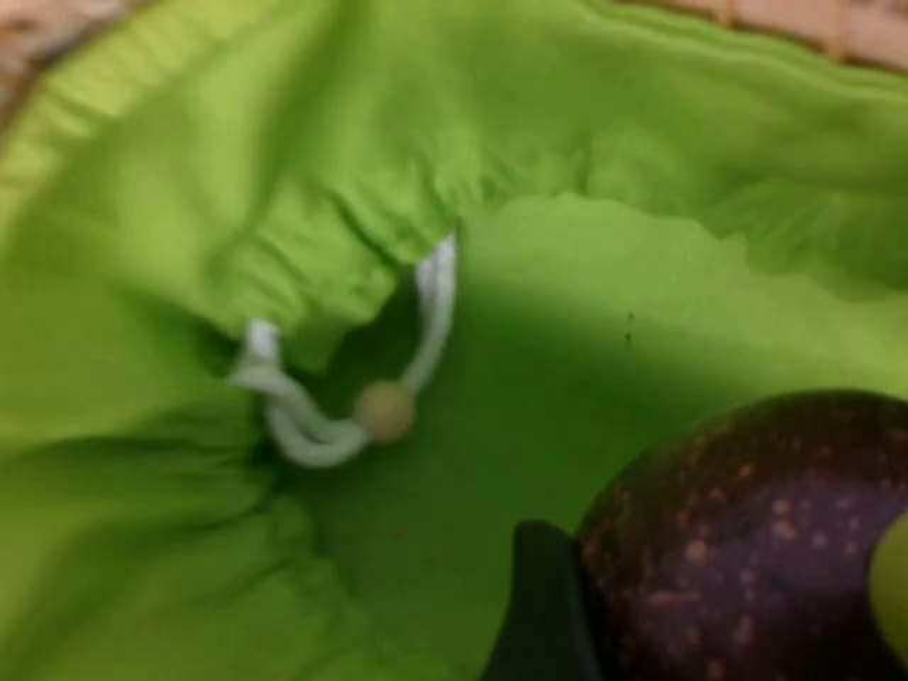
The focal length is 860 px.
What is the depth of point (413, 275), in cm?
21.0
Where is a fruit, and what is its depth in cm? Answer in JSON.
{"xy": [751, 539], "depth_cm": 10.0}
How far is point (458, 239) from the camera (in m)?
0.210
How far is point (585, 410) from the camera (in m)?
0.208
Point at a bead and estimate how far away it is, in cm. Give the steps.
Position in the image: (379, 413)
Endpoints: (363, 427), (410, 393)
Apparent size = √((410 - 363)² + (427 - 393)²) = 58 px
Actual size ≈ 1.4 cm
Depth = focal length × actual size / apparent size = 860 × 1.4 / 58 = 20.8 cm
